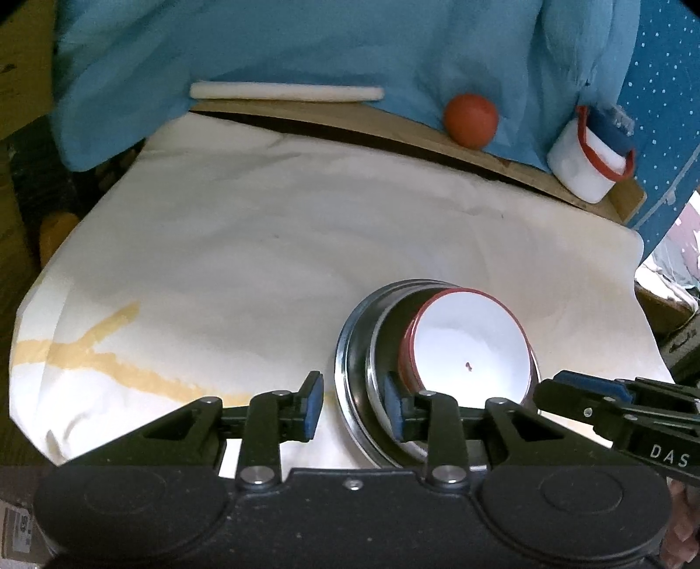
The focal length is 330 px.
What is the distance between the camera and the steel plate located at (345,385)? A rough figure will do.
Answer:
18 cm
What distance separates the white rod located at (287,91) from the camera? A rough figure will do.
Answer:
31 cm
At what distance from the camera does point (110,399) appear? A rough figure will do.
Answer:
16 cm
